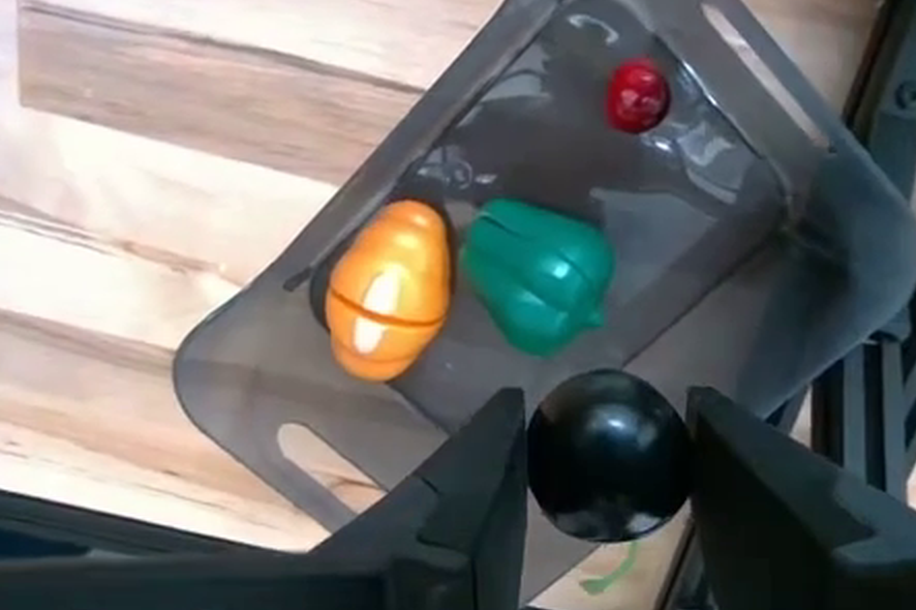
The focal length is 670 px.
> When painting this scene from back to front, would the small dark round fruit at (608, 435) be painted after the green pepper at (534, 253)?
yes
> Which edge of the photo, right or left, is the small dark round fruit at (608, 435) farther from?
left
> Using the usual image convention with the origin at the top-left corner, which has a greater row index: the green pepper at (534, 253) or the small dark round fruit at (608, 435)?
the small dark round fruit
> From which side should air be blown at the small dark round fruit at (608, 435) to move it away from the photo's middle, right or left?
left
